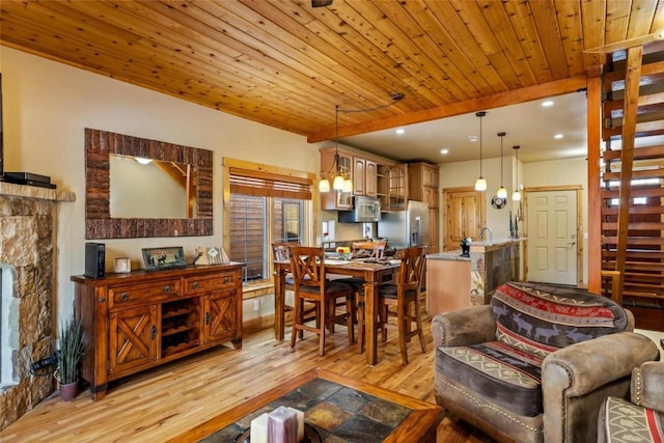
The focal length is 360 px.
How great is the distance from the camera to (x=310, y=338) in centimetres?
395

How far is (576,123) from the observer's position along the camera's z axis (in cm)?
462

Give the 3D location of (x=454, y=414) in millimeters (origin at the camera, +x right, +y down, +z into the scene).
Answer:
(758, 1190, 2209)

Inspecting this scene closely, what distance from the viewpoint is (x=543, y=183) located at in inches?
290

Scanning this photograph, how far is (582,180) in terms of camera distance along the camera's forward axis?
6.93m

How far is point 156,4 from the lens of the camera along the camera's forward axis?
216 centimetres

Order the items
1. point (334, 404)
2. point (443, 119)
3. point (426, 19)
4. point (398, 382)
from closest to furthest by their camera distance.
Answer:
point (334, 404)
point (426, 19)
point (398, 382)
point (443, 119)

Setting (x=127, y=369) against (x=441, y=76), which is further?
(x=441, y=76)

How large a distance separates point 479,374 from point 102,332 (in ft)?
8.48

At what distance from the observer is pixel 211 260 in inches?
145

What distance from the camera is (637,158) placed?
3279mm

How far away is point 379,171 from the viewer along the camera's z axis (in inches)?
257

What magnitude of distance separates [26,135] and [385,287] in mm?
3164

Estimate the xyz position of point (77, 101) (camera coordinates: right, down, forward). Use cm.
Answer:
(-210, -99, 295)

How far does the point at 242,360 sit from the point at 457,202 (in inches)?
217

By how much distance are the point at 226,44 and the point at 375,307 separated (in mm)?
2464

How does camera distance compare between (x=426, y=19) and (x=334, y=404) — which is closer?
(x=334, y=404)

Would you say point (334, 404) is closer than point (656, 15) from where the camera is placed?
Yes

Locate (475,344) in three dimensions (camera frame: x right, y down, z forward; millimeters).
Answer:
(963, 827, 2400)

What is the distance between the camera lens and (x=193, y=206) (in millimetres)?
3830

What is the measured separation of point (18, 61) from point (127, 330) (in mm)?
2142

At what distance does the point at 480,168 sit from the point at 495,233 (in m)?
1.29

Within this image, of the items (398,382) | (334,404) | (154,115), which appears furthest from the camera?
(154,115)
